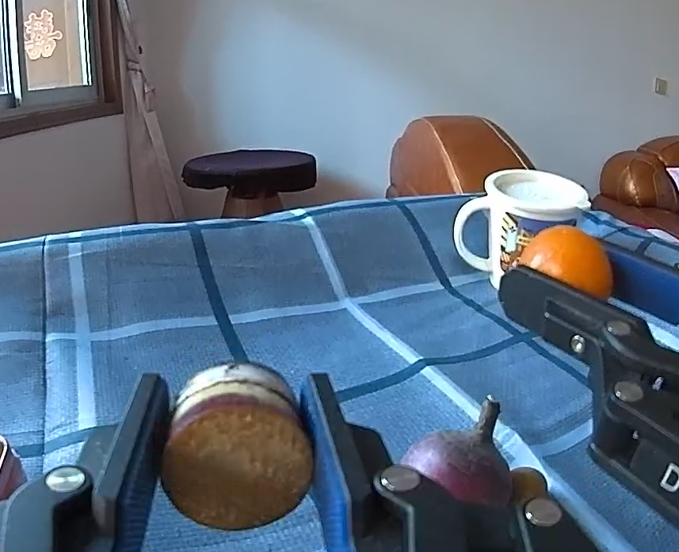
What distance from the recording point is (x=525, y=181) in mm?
439

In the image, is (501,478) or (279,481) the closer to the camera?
(279,481)

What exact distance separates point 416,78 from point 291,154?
76.2cm

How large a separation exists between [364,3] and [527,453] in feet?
7.844

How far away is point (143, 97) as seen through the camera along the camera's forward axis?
2092 mm

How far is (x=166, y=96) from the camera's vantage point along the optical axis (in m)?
2.339

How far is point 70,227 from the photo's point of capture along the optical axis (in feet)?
5.664

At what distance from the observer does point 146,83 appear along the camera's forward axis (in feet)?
6.938

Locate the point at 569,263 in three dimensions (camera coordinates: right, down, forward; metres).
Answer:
(0.074, -0.004, 0.143)

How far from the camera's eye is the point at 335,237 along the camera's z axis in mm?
429

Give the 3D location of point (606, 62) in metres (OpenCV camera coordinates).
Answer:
(1.525, -1.112, 2.173)

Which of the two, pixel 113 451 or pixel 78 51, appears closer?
pixel 113 451

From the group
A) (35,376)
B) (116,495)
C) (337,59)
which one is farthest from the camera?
(337,59)

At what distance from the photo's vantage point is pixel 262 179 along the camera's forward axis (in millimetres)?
1995

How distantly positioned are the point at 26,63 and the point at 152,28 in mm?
896

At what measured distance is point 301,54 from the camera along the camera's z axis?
2.251 meters

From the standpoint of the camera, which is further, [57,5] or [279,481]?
[57,5]

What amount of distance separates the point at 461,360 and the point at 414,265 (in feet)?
0.450

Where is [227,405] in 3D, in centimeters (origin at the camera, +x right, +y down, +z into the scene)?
(-2.2, 2.7, 9.4)

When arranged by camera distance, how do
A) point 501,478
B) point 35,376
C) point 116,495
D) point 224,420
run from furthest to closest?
point 35,376, point 501,478, point 224,420, point 116,495

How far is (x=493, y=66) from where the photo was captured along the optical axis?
87.80 inches

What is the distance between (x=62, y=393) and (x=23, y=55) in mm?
1728
